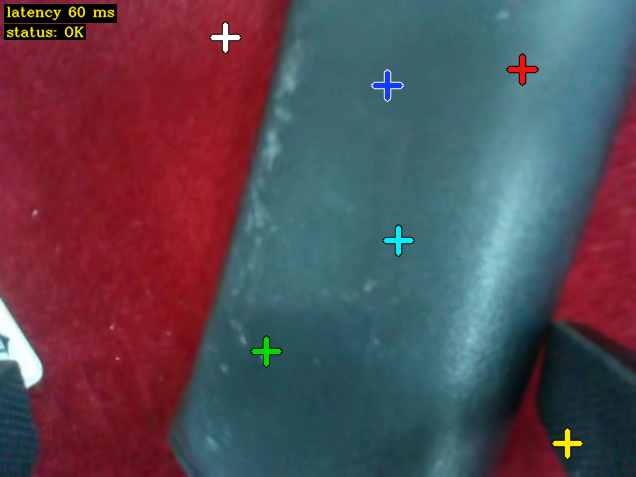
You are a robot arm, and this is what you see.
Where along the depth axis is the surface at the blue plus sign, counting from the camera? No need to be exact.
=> ~12 cm
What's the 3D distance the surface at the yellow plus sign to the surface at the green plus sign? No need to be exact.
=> ~6 cm
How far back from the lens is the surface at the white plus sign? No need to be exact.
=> ~16 cm
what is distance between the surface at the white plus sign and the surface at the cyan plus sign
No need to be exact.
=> ~8 cm
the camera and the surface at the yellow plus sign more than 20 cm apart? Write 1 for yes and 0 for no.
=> 0
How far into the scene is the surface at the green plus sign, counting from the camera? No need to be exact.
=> ~13 cm
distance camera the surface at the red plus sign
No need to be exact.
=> ~11 cm
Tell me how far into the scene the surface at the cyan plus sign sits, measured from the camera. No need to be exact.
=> ~12 cm
